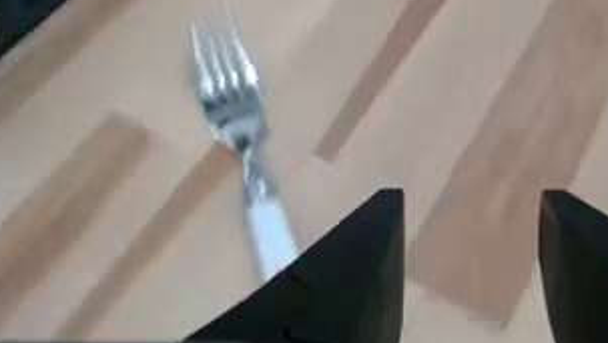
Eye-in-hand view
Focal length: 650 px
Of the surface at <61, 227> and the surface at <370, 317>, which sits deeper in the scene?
The surface at <61, 227>.
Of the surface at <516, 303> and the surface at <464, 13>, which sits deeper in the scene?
The surface at <464, 13>.
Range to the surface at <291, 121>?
27.5 centimeters.
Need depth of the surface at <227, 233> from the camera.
25.2 centimeters.
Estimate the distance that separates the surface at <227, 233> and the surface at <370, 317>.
17.9 centimeters.
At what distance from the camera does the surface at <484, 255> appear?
24.5 centimeters.
